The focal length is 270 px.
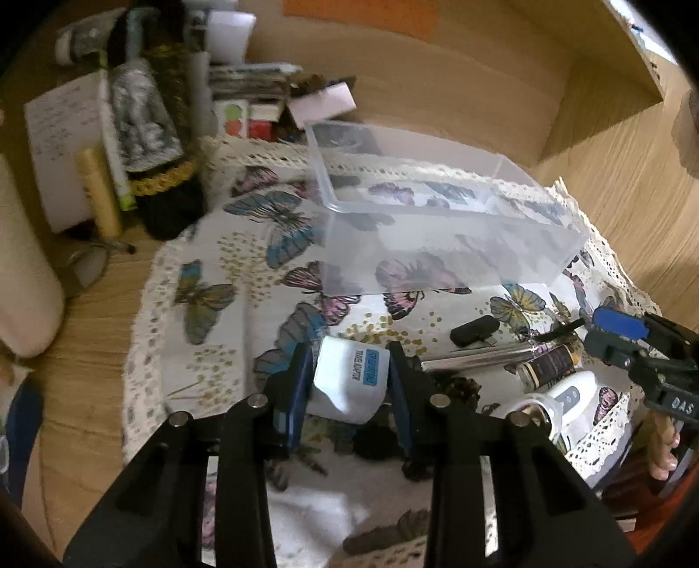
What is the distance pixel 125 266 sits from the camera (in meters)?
0.173

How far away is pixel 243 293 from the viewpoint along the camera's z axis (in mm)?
167

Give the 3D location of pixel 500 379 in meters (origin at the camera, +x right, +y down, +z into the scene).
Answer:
(0.104, 0.067, 0.155)

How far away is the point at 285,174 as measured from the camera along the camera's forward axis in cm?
25.5

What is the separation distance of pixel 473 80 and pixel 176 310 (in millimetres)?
477

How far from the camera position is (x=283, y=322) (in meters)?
0.158

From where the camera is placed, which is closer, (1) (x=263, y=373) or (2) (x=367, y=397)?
(2) (x=367, y=397)

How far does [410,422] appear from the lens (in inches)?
2.81

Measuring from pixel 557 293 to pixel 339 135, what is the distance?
286mm

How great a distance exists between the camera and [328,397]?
0.099 metres

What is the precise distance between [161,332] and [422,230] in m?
0.168

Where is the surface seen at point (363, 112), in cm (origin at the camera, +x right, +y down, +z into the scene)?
(2.0, -24.1, 32.8)

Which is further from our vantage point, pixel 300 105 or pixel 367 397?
pixel 300 105

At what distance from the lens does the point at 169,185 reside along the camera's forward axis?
166 mm

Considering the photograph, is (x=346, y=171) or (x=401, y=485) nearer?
(x=401, y=485)

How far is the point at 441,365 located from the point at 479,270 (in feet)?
0.278

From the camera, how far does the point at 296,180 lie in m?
0.262

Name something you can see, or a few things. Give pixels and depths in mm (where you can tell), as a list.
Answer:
- clear rectangular plastic bin [437,227]
- wooden bench [88,349]
- butterfly-print cloth [227,279]: 173 mm
